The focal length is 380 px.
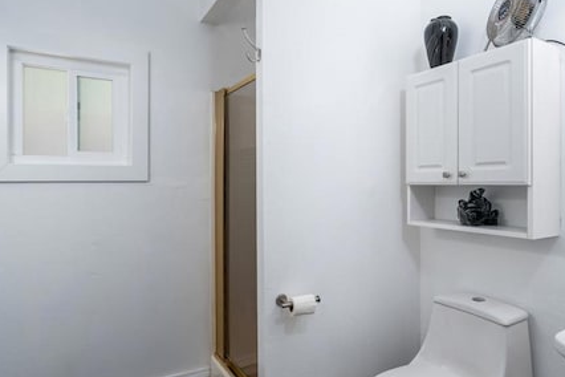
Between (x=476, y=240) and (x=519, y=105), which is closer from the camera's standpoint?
(x=519, y=105)

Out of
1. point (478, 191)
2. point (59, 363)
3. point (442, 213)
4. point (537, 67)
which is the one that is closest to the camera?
point (537, 67)

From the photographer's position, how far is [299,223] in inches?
65.3

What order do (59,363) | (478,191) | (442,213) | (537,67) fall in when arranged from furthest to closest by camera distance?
(59,363), (442,213), (478,191), (537,67)

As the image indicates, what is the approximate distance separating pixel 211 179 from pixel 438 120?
4.92 feet

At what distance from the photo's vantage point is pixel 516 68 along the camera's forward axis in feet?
4.23

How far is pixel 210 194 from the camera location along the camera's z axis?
2555 millimetres

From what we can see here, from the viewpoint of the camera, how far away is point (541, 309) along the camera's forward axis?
1.41 m

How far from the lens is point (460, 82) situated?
149cm

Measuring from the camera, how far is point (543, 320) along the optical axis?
4.60 ft

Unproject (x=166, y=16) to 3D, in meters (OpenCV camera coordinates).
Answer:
(-0.71, -1.07, 2.42)

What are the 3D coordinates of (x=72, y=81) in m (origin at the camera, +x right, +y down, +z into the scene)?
(-1.19, -0.61, 2.28)

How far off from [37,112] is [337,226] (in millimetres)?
1767

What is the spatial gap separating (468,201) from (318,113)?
759 mm

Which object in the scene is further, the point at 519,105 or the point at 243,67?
the point at 243,67

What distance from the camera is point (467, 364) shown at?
1.47m

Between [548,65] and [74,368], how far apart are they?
2731 mm

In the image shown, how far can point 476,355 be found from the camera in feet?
4.75

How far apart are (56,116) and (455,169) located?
2.15 m

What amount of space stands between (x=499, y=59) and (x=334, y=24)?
73 centimetres

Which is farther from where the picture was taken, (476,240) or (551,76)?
(476,240)

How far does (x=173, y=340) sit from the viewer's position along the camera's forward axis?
8.10 ft

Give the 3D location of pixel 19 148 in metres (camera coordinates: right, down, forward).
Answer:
(-1.40, -0.22, 2.17)
